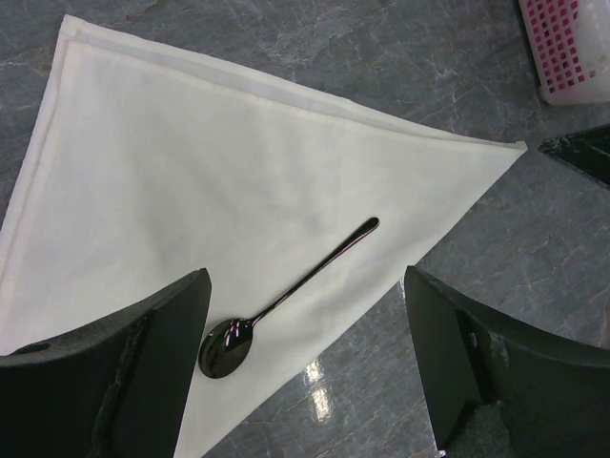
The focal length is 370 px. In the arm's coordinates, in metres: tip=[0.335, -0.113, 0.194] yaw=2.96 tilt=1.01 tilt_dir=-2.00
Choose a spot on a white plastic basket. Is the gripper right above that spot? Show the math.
White plastic basket: at (568, 31)
Going straight down, the gripper lands at: (233, 269)
Gap right in the picture ≈ 0.349 m
Gap up in the picture ≈ 0.253 m
Picture right, in the arm's axes = (cos(yaw), sin(yaw)) = (cos(2.96), sin(2.96)) = (-0.984, 0.181)
Picture up, in the arm's axes = (-sin(yaw), cos(yaw)) = (-0.181, -0.984)
Move = gap right × picture right + gap up × picture up = 0.349 × (-0.984, 0.181) + 0.253 × (-0.181, -0.984) = (-0.389, -0.186) m
Goal = tip + move = (0.335, -0.113) + (-0.389, -0.186) = (-0.054, -0.299) m
Distance to move = √((-0.389)² + (-0.186)²) = 0.431 m
Lined up (within 0.02 m)? 0.431 ≥ 0.02, so no
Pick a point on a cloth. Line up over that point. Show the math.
Cloth: at (174, 161)
Going straight down, the gripper lands at: (233, 269)
Gap right in the picture ≈ -0.050 m
Gap up in the picture ≈ 0.087 m
Picture right, in the arm's axes = (cos(yaw), sin(yaw)) = (cos(2.96), sin(2.96)) = (-0.984, 0.181)
Picture up, in the arm's axes = (-sin(yaw), cos(yaw)) = (-0.181, -0.984)
Move = gap right × picture right + gap up × picture up = -0.050 × (-0.984, 0.181) + 0.087 × (-0.181, -0.984) = (0.033, -0.095) m
Goal = tip + move = (0.335, -0.113) + (0.033, -0.095) = (0.368, -0.208) m
Distance to move = √(0.033² + (-0.095)²) = 0.101 m
Already lined up (within 0.02 m)? 0.101 ≥ 0.02, so no
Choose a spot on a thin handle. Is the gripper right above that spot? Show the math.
Thin handle: at (369, 226)
Going straight down, the gripper lands at: (233, 269)
Gap right in the picture ≈ 0.133 m
Gap up in the picture ≈ 0.040 m
Picture right, in the arm's axes = (cos(yaw), sin(yaw)) = (cos(2.96), sin(2.96)) = (-0.984, 0.181)
Picture up, in the arm's axes = (-sin(yaw), cos(yaw)) = (-0.181, -0.984)
Move = gap right × picture right + gap up × picture up = 0.133 × (-0.984, 0.181) + 0.040 × (-0.181, -0.984) = (-0.138, -0.015) m
Goal = tip + move = (0.335, -0.113) + (-0.138, -0.015) = (0.197, -0.128) m
Distance to move = √((-0.138)² + (-0.015)²) = 0.139 m
Lined up (within 0.02 m)? 0.139 ≥ 0.02, so no
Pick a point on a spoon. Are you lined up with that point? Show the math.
Spoon: at (225, 347)
Going straight down, the gripper lands at: (233, 269)
Gap right in the picture ≈ -0.009 m
Gap up in the picture ≈ -0.063 m
Picture right, in the arm's axes = (cos(yaw), sin(yaw)) = (cos(2.96), sin(2.96)) = (-0.984, 0.181)
Picture up, in the arm's axes = (-sin(yaw), cos(yaw)) = (-0.181, -0.984)
Move = gap right × picture right + gap up × picture up = -0.009 × (-0.984, 0.181) + (-0.063) × (-0.181, -0.984) = (0.020, 0.060) m
Goal = tip + move = (0.335, -0.113) + (0.020, 0.060) = (0.355, -0.053) m
Distance to move = √(0.020² + 0.060²) = 0.063 m
Lined up (within 0.02 m)? 0.063 ≥ 0.02, so no
